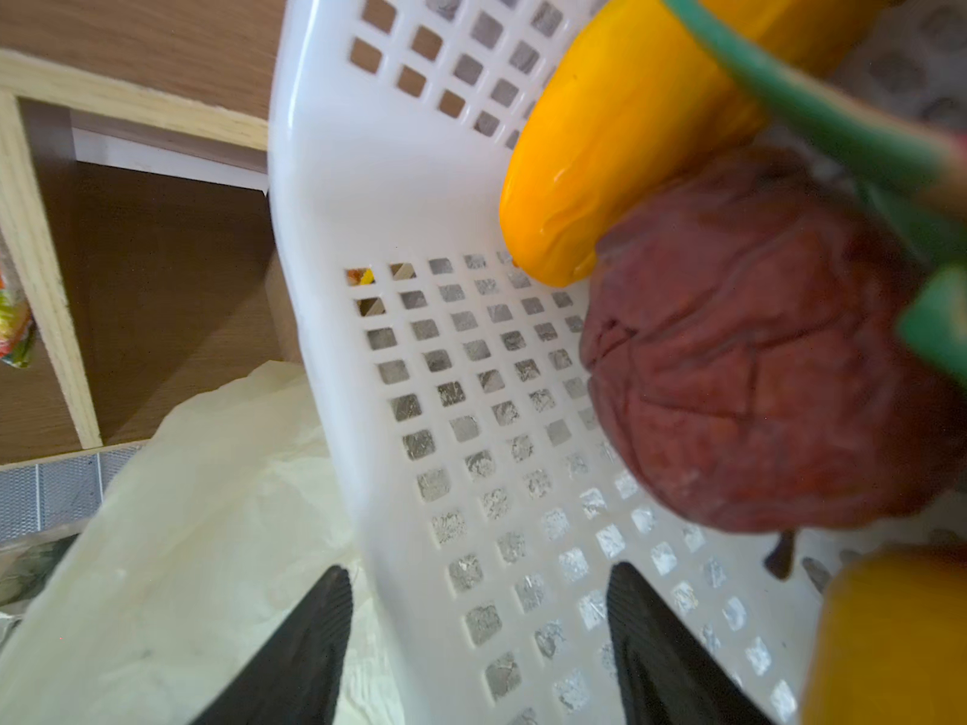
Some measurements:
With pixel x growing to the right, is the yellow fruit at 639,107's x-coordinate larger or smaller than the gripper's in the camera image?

Larger

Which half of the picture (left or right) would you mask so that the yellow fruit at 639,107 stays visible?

Left

